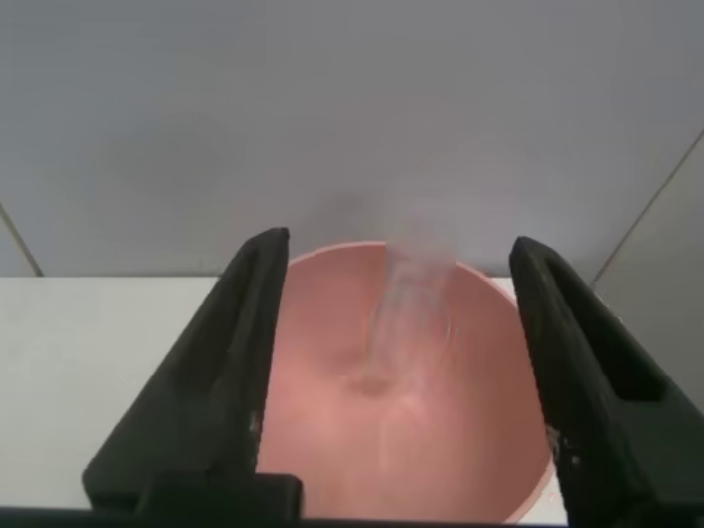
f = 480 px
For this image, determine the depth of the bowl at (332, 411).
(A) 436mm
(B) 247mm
B
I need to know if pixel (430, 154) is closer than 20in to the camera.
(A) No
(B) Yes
B
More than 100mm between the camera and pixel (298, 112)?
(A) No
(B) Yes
B
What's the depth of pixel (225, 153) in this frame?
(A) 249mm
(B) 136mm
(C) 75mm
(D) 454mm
A
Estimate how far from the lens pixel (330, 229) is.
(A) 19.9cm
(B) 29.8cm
B
